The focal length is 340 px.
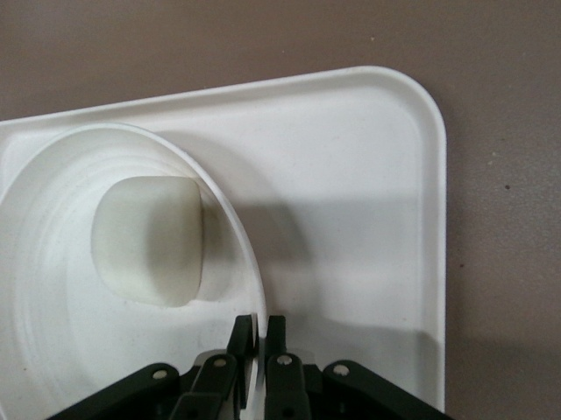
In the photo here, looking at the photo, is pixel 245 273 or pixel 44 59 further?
pixel 44 59

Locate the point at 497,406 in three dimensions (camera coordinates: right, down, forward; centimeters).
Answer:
(8.8, 8.0, 13.7)

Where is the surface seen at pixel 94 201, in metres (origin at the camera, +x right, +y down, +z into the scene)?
(-0.113, -0.006, 0.202)

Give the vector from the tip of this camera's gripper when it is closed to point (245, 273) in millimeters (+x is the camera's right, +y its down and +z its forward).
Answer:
(-8, -28, 8)

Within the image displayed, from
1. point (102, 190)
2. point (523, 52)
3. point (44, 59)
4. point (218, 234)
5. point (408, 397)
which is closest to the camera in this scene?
point (408, 397)

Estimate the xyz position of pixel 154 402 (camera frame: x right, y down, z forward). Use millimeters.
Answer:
(-39, 58, 102)

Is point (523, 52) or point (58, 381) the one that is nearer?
point (523, 52)

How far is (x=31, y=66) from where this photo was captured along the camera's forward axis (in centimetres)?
24.0

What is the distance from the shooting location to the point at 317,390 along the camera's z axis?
108 mm

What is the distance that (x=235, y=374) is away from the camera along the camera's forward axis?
112mm

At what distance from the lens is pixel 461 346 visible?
142 millimetres

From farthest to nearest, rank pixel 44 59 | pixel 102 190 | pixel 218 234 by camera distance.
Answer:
1. pixel 44 59
2. pixel 102 190
3. pixel 218 234

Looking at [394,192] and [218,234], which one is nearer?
[394,192]

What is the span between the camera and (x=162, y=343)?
0.190 metres

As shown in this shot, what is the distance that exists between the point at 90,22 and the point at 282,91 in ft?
0.502

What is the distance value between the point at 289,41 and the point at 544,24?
107 mm

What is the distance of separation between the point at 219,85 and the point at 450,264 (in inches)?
5.74

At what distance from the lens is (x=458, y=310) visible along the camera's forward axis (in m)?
0.143

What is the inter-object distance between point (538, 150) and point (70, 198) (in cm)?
24.2

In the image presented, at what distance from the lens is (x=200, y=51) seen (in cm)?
18.9

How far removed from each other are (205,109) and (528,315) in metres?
0.175

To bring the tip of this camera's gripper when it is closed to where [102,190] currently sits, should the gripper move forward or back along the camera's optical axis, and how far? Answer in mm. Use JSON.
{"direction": "forward", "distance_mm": 35}

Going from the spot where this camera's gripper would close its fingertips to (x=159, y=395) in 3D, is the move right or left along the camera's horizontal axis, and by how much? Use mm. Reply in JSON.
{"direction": "left", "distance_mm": 27}

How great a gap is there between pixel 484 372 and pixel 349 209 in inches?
3.44

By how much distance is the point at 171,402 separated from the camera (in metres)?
0.105

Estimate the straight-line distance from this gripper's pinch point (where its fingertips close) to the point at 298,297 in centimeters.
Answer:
2.6

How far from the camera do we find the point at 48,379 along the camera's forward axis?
210mm
